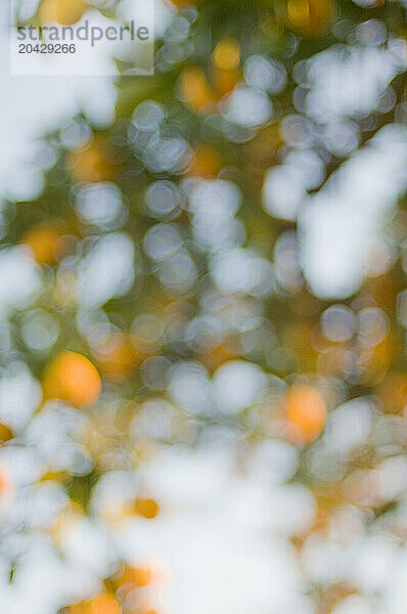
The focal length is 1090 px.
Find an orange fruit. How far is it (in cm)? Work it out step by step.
Position in the image: (305, 413)
Edge pixels: (304, 385), (306, 442)
Size in the image = √((306 - 304)² + (442 - 385)²) = 57 px
Actual size ≈ 7.0 cm
Depth = focal length × actual size / size in the image = 1090 × 7.0 / 57 = 133.9 cm
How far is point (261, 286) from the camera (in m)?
1.357
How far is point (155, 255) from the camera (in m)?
1.325
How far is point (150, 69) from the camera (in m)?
1.170
